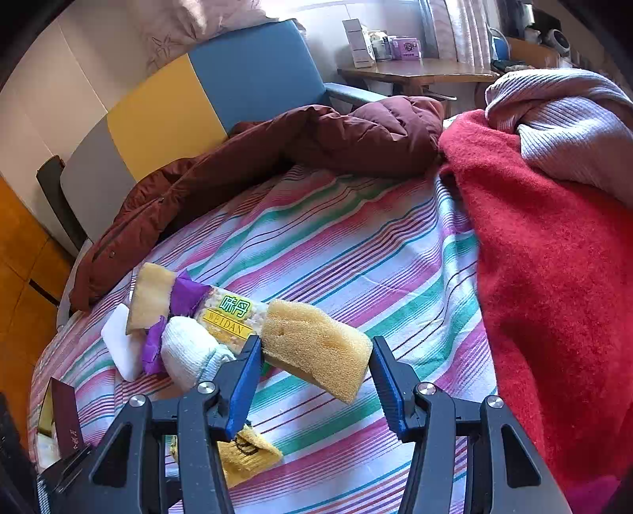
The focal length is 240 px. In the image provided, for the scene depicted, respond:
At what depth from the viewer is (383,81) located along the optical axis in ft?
1.96

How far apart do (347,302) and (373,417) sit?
9.5cm

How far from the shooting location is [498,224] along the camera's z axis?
142 millimetres

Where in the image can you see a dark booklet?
(65,415)

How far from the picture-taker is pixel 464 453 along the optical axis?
10.1 centimetres

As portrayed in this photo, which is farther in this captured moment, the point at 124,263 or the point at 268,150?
the point at 124,263

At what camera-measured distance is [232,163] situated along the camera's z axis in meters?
0.29

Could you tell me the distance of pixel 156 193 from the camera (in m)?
0.39

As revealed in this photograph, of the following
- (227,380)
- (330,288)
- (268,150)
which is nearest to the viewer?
(227,380)

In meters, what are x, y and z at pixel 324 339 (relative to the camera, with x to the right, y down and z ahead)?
(0.004, 0.026, 0.100)

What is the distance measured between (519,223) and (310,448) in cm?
22.4

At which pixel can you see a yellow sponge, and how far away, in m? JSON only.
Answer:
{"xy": [317, 346], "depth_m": 0.099}

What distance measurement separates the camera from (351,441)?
0.450 ft

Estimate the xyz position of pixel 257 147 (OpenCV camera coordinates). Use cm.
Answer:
(-7.5, -16.7, 27.5)

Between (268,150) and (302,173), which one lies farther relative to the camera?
(302,173)

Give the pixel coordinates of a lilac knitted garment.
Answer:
(566, 127)

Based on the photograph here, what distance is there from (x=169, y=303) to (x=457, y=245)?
283 millimetres

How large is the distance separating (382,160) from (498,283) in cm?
17.2

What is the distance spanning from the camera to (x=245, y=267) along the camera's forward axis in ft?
0.82

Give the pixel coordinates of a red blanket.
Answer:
[554,277]

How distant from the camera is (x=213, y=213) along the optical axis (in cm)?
33.6

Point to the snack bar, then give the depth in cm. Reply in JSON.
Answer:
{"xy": [234, 316], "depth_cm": 20.0}
